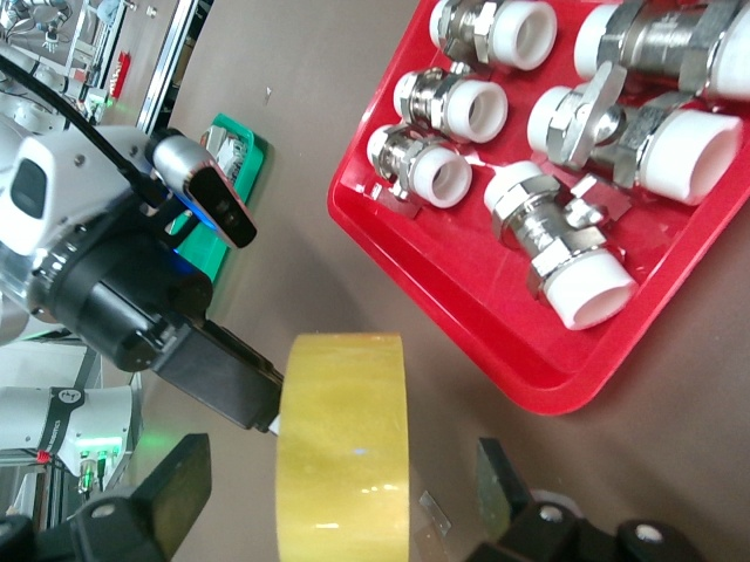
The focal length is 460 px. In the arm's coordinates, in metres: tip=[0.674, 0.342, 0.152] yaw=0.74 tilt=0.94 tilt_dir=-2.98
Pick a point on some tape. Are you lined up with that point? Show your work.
Tape: at (342, 445)
Going straight down, the gripper lands at: (353, 447)
Gap right in the image ~ -0.003 m
Gap up in the image ~ 0.001 m
Image right, in the arm's axes = (cos(yaw), sin(yaw)) = (cos(0.74), sin(0.74)) = (0.738, 0.674)
Image up, in the arm's axes = (-sin(yaw), cos(yaw)) = (-0.674, 0.738)
Move = gap right * image right + gap up * image up = -0.003 * (0.738, 0.674) + 0.001 * (-0.674, 0.738) = (-0.003, -0.001) m
New position = tip + move = (0.674, 0.342) + (-0.003, -0.001) = (0.671, 0.341) m
Length of the move = sqrt((-0.003)**2 + (-0.001)**2) = 0.003 m
Lined up (within 0.02 m)? 0.003 < 0.02, so yes
